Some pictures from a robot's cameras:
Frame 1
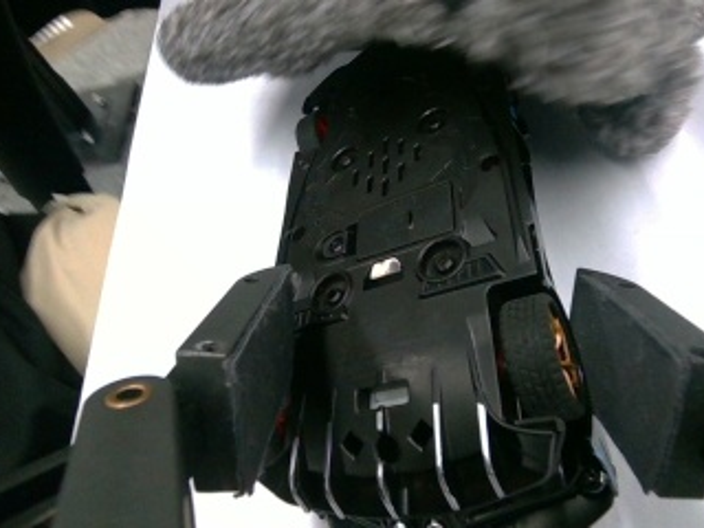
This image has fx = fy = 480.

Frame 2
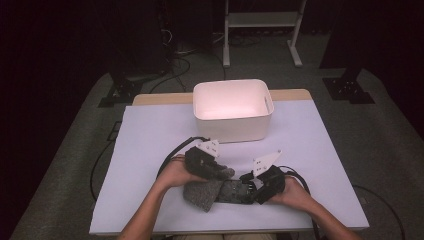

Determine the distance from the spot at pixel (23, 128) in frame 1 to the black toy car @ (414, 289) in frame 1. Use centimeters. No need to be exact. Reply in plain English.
From the spot at pixel (23, 128) in frame 1 to the black toy car @ (414, 289) in frame 1 it is 45 cm.

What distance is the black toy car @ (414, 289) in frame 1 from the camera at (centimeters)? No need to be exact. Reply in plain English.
From where the picture was taken, the black toy car @ (414, 289) in frame 1 is about 9 cm away.

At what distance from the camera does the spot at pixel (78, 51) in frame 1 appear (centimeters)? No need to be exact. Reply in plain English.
The spot at pixel (78, 51) in frame 1 lies at roughly 148 cm from the camera.

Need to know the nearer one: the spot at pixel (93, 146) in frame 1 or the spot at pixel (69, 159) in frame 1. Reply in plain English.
For the spot at pixel (93, 146) in frame 1 versus the spot at pixel (69, 159) in frame 1, closer to the camera is the spot at pixel (69, 159) in frame 1.

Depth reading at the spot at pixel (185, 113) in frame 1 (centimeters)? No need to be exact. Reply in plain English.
From the lens, the spot at pixel (185, 113) in frame 1 is about 20 cm away.

